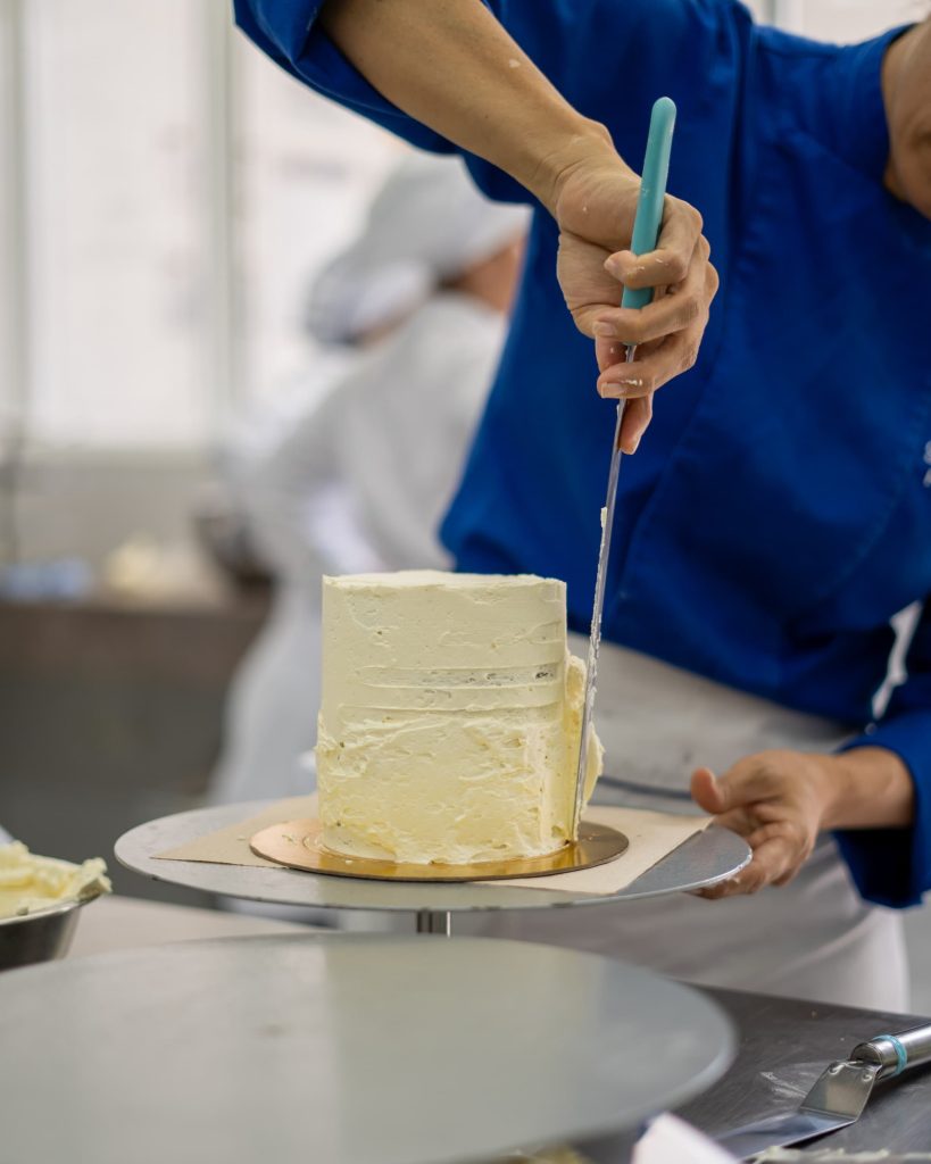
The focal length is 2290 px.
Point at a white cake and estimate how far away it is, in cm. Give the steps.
Location: (447, 717)
Endpoints: (435, 571), (460, 864)
Span in the image = √((460 − 435)² + (864 − 571)²) = 294 px
Real span ≈ 14.8 cm
Depth = focal length × real span / span in the image = 2290 × 14.8 / 294 = 115.3 cm
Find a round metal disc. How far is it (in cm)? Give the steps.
Location: (399, 894)
Endpoints: (119, 862), (730, 875)
Span in the image = √((730 − 119)² + (875 − 862)²) = 611 px
Real span ≈ 29.2 cm
Depth = focal length × real span / span in the image = 2290 × 29.2 / 611 = 109.4 cm
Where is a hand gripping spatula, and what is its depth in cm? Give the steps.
Location: (629, 300)
Endpoints: (576, 830), (664, 97)
Span in the image = √((664 − 576)² + (830 − 97)²) = 738 px
Real span ≈ 35.5 cm
Depth = focal length × real span / span in the image = 2290 × 35.5 / 738 = 110.2 cm
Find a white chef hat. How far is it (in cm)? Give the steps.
Location: (408, 247)
Endpoints: (310, 329), (476, 191)
Span in the image = √((476 − 310)² + (329 − 191)²) = 216 px
Real span ≈ 25.1 cm
Depth = focal length × real span / span in the image = 2290 × 25.1 / 216 = 266.1 cm
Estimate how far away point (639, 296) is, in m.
1.109
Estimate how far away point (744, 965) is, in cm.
149.2
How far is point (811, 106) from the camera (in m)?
1.426
